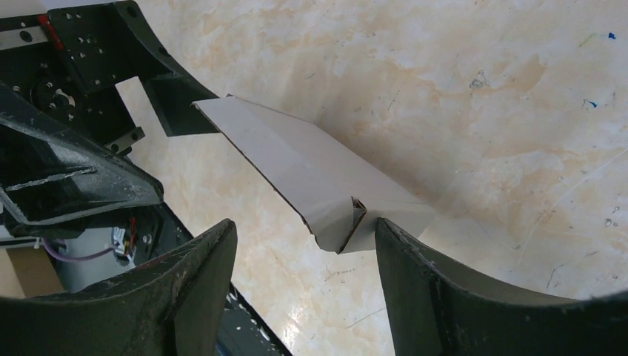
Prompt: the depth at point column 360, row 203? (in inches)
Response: Roughly 5.6 inches

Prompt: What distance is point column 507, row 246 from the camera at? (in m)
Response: Roughly 0.187 meters

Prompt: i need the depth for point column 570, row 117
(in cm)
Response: Roughly 17.0 centimeters

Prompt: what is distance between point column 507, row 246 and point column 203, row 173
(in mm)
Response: Roughly 323 millimeters

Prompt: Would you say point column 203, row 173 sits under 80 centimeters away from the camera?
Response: Yes

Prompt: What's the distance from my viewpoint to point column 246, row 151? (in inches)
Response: Roughly 6.7 inches

